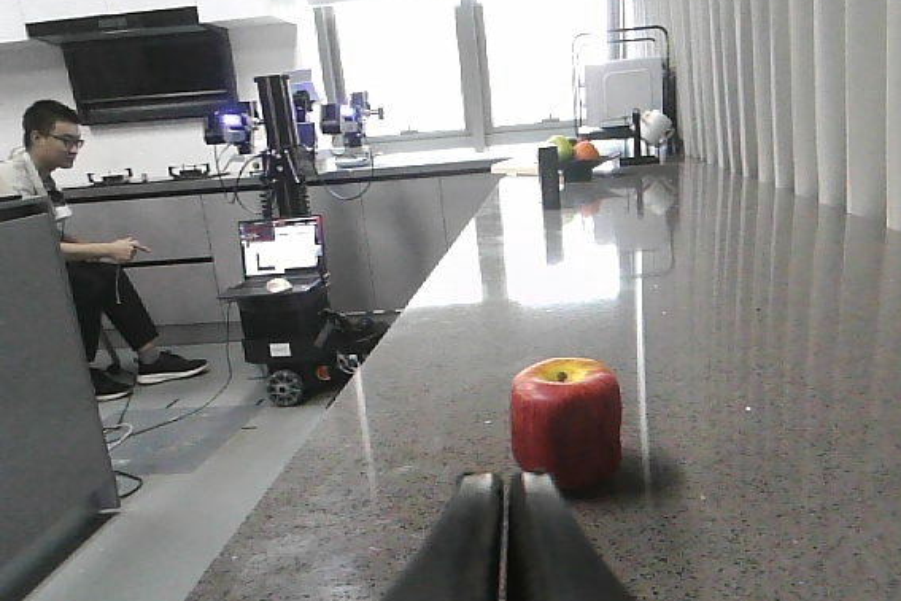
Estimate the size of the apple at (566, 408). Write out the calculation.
Actual size ≈ 7.4 cm
Endpoints: (566, 358), (566, 490)
Size in pixels = 490 − 358 = 132 px
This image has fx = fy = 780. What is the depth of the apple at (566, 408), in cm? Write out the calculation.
Distance = focal length × actual size / size in pixels = 780 × 7.4 / 132 = 43.7 cm
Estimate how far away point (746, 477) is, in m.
0.431
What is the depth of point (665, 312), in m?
0.791
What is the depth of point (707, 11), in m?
2.316
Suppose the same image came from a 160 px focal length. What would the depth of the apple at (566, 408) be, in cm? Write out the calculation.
Distance = focal length × actual size / size in pixels = 160 × 7.4 / 132 = 9.0 cm
